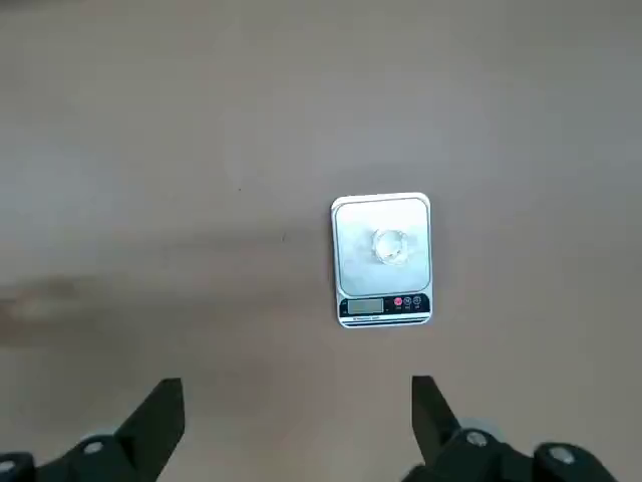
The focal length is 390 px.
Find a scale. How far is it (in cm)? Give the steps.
Position in the image: (382, 230)
Edges: (379, 195), (387, 325)
Size in pixels = √((387 − 379)² + (325 − 195)²) = 130 px
Physical size ≈ 20.0 cm
Distance from the camera = focal length × physical size / size in pixels = 390 × 20.0 / 130 = 60.0 cm
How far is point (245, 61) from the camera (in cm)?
57.0
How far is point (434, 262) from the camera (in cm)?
60.4
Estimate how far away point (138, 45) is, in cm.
56.8
